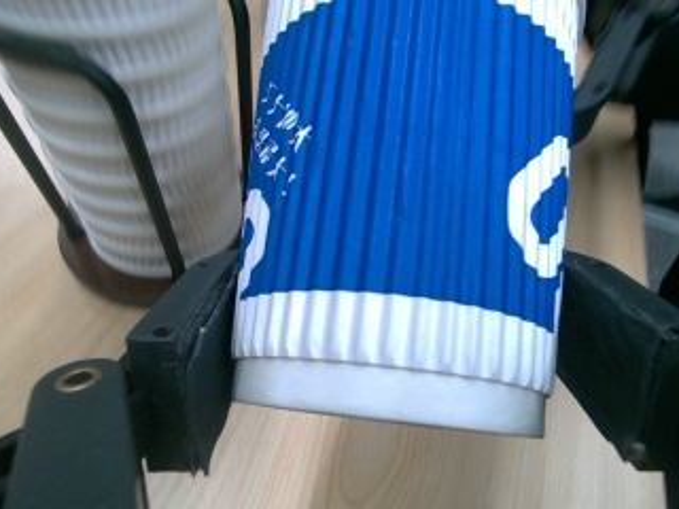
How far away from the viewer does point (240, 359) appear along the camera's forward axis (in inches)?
2.92

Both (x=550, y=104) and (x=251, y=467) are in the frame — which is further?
(x=251, y=467)

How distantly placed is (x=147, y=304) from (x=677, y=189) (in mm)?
1512

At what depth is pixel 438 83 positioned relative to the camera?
6.6 centimetres

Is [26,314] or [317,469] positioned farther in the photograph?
[26,314]

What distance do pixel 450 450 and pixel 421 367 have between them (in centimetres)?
15.9

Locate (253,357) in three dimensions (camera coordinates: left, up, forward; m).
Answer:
(0.013, -0.016, 0.071)

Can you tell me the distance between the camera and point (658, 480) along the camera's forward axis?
0.648ft

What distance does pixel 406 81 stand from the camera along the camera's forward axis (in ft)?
0.219

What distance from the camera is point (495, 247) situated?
0.216ft

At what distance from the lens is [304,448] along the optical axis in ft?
0.638

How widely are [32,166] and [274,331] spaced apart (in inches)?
7.32

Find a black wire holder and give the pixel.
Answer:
(141, 153)

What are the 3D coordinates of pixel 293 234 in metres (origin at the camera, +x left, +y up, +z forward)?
(0.007, 0.003, 0.069)

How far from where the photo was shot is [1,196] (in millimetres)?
262

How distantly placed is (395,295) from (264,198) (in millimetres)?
27

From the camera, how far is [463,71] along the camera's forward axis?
0.067 metres
